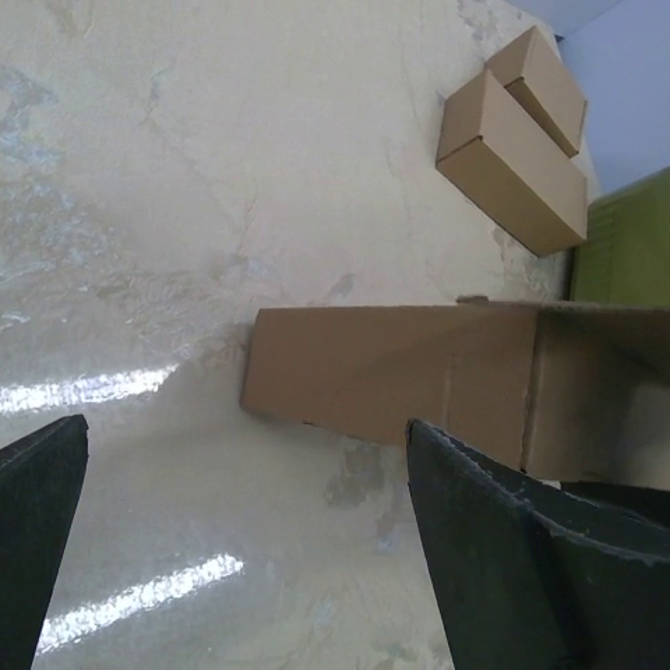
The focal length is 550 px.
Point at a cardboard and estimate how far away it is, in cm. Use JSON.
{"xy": [505, 164], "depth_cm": 50.0}
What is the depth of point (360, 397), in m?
0.254
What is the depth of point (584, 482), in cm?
21.2
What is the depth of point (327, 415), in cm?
27.2
